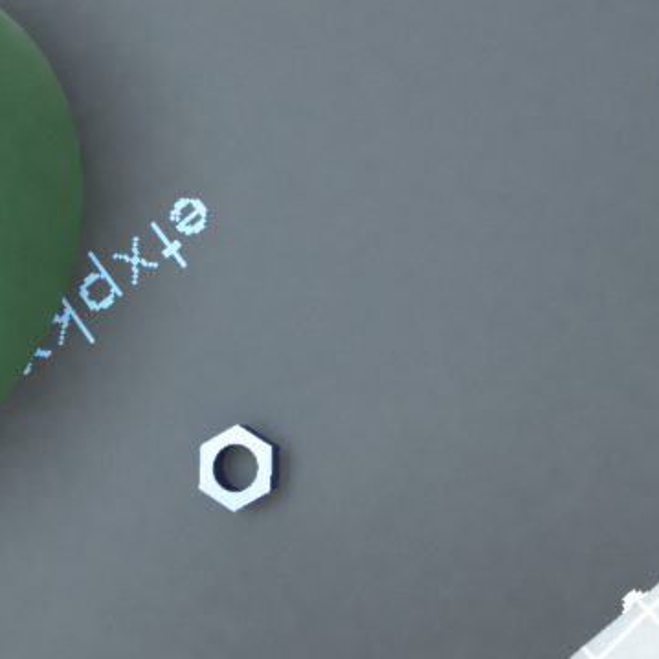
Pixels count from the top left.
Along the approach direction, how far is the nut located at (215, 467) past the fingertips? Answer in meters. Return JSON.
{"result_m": 0.053}
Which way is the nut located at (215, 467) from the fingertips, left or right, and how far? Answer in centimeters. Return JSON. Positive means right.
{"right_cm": -2.6}
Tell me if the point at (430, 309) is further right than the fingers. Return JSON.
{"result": true}
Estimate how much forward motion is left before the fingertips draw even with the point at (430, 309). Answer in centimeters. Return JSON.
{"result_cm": 5.8}
